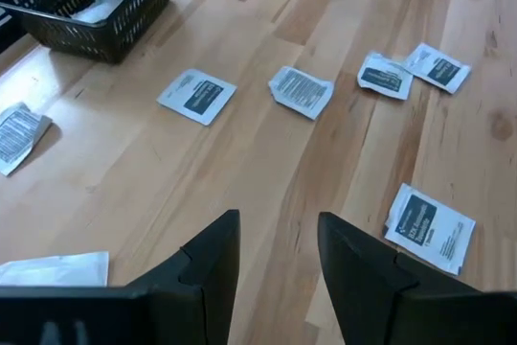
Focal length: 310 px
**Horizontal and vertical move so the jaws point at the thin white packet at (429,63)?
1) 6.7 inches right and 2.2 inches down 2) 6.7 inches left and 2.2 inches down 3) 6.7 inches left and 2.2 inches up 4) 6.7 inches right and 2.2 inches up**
4)

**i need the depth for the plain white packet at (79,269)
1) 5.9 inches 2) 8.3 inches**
2)

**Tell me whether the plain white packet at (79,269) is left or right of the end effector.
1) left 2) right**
1)

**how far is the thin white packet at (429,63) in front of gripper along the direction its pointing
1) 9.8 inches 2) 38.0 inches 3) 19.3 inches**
1)

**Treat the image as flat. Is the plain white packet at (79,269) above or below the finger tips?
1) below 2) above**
1)

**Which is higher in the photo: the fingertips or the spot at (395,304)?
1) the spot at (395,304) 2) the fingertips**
2)

